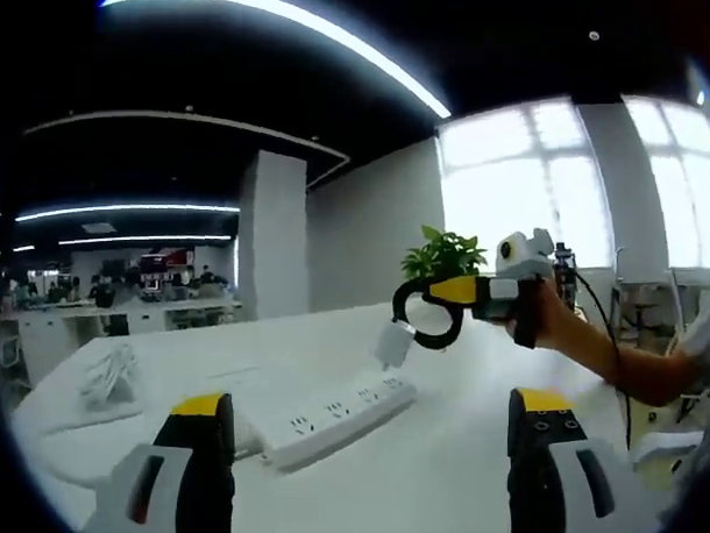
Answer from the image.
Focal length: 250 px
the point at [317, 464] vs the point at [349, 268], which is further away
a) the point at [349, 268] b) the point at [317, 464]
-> a
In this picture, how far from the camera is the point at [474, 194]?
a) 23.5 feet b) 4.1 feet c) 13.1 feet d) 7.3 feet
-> d
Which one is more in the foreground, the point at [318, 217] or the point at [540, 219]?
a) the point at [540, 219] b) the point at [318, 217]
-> a
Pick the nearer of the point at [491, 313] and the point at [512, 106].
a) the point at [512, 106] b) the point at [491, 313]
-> b
